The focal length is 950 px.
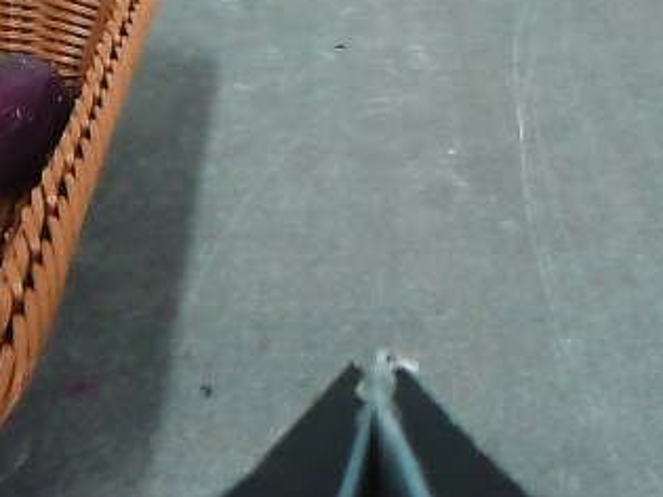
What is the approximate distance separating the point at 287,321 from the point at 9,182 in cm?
10.9

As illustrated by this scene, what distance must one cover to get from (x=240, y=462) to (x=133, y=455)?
29 mm

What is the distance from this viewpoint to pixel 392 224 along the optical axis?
35.8 centimetres

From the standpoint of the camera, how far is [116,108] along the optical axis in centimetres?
30.4

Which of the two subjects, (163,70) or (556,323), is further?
(163,70)

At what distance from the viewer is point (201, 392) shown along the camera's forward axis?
0.285 meters

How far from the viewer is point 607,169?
39.5 centimetres

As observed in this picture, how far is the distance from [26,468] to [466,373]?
0.423ft

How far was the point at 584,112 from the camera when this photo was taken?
0.436 m

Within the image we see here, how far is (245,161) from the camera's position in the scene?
0.389 metres

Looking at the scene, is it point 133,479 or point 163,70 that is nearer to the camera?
point 133,479

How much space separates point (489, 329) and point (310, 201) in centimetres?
9.4

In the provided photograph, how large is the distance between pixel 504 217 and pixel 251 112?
0.416ft

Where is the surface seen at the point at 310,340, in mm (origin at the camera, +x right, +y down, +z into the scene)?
(-7, 29, 305)

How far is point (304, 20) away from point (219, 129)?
125mm

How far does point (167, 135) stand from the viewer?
1.316ft

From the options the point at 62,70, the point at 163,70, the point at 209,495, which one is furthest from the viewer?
the point at 163,70

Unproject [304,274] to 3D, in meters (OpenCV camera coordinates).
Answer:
(-0.009, 0.009, 0.331)

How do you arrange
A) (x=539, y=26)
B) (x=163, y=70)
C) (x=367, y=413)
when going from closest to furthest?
(x=367, y=413) < (x=163, y=70) < (x=539, y=26)

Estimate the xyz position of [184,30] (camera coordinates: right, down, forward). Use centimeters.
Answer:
(-7.5, -11.2, 48.5)

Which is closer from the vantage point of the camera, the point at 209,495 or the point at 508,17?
the point at 209,495

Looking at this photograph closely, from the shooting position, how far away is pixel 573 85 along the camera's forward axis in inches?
18.00

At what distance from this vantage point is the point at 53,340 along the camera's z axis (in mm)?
300
